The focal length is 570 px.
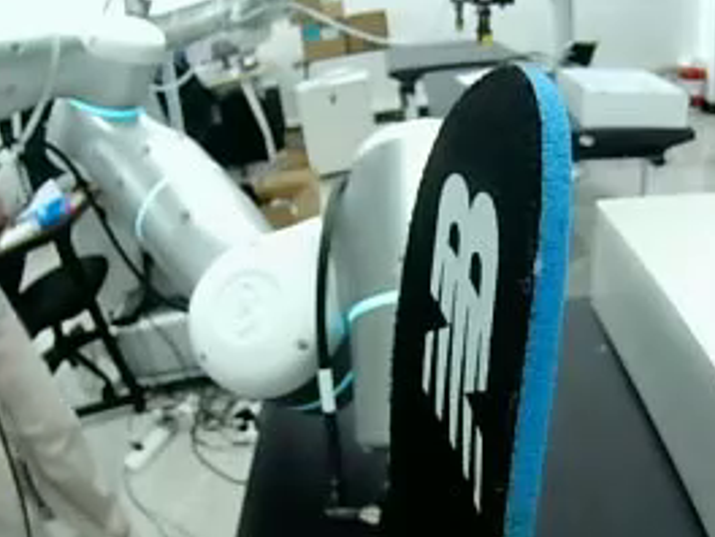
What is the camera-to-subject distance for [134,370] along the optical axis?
6.367 feet

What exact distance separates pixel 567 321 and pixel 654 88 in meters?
1.067

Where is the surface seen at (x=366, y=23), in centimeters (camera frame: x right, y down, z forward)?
(-1.6, -178.8, 393.0)

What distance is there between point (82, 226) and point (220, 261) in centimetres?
229.8

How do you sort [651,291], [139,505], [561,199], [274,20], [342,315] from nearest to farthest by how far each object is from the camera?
[561,199] → [342,315] → [651,291] → [274,20] → [139,505]

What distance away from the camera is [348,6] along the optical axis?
13.008 ft

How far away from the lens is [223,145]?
425.4 centimetres

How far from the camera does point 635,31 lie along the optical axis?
4010mm

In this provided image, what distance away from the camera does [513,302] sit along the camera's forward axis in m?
0.095

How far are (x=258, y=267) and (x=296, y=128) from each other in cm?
430.3

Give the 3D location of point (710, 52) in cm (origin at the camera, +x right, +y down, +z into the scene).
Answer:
(272.1, -196.0, 388.1)

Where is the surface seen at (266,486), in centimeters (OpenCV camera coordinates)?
(-9.3, 20.1, 51.6)

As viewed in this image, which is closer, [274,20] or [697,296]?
[697,296]

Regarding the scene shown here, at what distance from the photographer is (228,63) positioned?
433.9 cm

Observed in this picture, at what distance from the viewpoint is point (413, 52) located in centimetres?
317.3

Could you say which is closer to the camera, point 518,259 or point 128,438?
point 518,259

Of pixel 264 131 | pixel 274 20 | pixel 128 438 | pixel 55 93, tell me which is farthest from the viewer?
pixel 264 131

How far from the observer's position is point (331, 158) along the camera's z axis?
147.27 inches

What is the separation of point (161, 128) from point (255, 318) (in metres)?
0.305

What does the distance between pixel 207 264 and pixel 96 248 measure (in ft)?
7.214

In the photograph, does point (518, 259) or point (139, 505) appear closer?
point (518, 259)

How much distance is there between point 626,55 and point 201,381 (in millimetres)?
4052

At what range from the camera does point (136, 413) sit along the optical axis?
1940 millimetres
